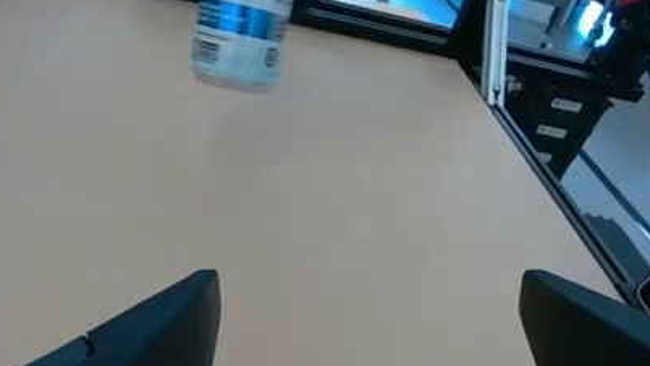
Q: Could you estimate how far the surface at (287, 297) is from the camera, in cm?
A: 28.0 cm
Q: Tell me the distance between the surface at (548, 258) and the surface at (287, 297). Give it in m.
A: 0.203 m
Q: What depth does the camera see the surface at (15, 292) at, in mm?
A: 239 mm
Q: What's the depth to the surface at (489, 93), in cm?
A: 58.9 cm
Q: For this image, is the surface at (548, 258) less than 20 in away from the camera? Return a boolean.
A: True
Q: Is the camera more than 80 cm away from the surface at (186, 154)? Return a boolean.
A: False
